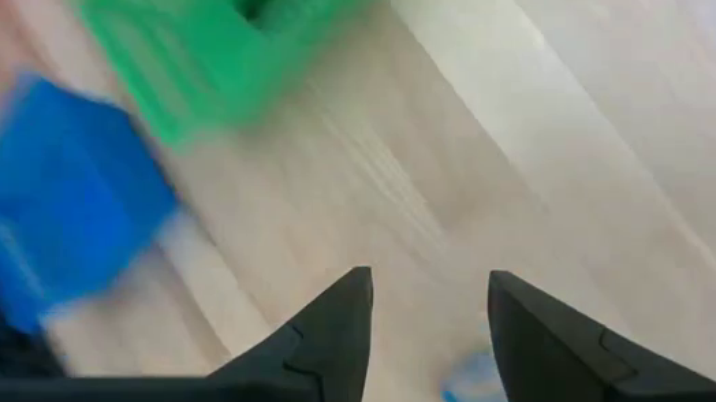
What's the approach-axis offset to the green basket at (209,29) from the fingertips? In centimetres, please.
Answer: The green basket at (209,29) is 19.8 cm ahead.
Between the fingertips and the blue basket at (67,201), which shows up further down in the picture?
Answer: The fingertips are further down in the picture.
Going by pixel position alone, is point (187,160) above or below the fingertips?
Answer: Point (187,160) appears above the fingertips in the image.
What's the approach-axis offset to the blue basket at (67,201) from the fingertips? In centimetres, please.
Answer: The blue basket at (67,201) is 23.4 cm ahead.
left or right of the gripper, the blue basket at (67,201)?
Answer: It's left for the blue basket at (67,201).
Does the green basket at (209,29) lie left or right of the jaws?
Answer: My answer: left.
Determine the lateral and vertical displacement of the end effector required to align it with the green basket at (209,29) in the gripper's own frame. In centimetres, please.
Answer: The gripper should go 12.4 cm left and 6.5 cm up.
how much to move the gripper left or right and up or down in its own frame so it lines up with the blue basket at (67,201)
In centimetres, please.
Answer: In the gripper's own frame, pointing the fingers straight at the blue basket at (67,201) calls for a shift of 27.1 cm left and 6.0 cm down.
